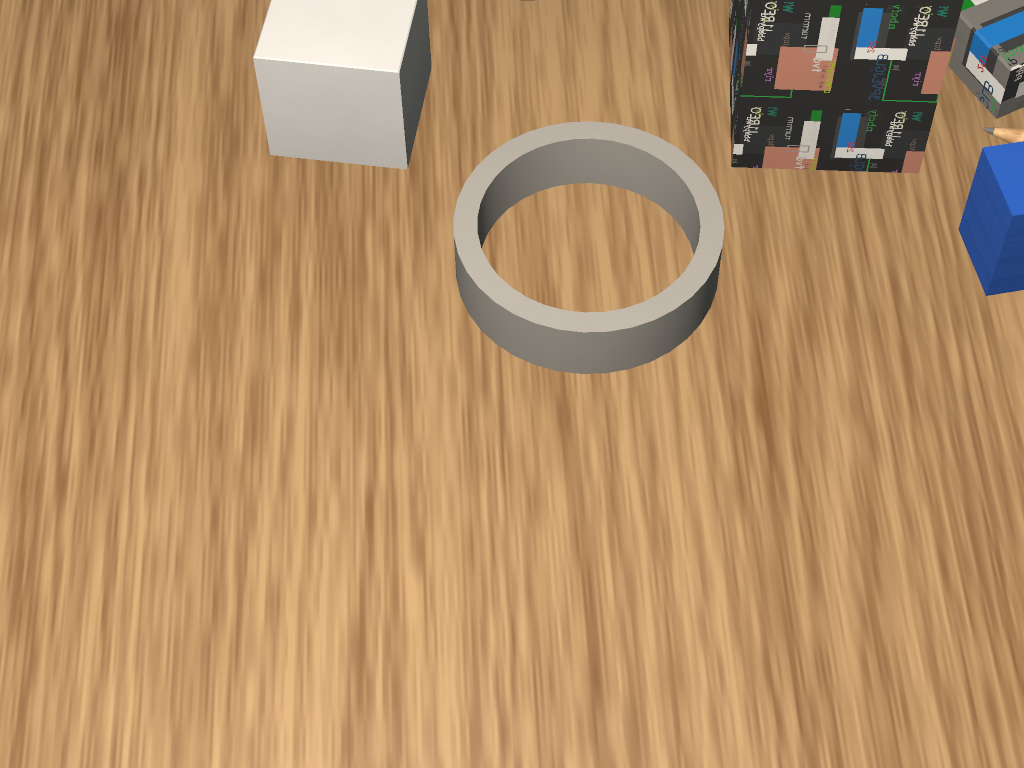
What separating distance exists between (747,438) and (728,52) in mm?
175

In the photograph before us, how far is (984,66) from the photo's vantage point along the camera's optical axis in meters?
0.68

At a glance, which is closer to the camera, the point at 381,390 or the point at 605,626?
the point at 605,626

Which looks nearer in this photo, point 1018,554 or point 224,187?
point 1018,554

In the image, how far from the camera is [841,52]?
628 millimetres

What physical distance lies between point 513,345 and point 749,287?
3.43 inches

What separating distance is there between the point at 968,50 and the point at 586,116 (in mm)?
143

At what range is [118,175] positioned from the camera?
68.1 cm

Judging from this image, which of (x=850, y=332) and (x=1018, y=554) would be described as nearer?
(x=1018, y=554)

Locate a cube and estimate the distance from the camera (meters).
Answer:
(344,79), 0.646 meters

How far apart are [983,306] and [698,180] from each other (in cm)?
10.7

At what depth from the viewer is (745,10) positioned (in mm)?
640

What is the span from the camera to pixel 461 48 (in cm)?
71.5

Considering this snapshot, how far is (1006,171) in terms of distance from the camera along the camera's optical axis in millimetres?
620

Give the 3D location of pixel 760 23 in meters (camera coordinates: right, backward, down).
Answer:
(0.082, -0.619, -0.120)

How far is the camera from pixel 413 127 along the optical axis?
68.2cm

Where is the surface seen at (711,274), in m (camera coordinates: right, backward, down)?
(0.067, -0.624, -0.037)

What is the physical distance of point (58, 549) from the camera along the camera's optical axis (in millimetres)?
593
